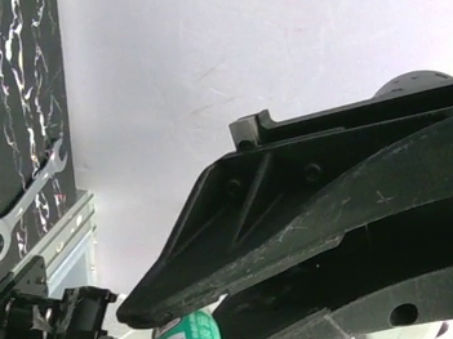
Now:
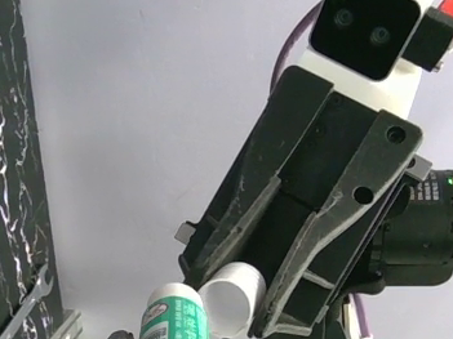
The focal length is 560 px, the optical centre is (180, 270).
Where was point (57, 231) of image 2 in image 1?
[73, 105]
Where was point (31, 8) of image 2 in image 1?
out of view
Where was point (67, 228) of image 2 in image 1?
[84, 102]
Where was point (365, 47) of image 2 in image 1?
moved
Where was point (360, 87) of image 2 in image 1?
out of view
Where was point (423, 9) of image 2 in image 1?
out of view
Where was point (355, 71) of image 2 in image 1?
out of view
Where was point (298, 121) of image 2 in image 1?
moved
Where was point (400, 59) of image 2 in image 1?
out of view
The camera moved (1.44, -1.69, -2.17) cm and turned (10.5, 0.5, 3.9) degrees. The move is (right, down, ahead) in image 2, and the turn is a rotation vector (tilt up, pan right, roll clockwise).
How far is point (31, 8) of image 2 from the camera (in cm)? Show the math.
Match in image 1: out of view, so can't triangulate
Depth ≈ 74.5 cm
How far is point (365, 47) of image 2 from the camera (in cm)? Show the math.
Match in image 1: it moved, so can't triangulate
Depth ≈ 25.1 cm
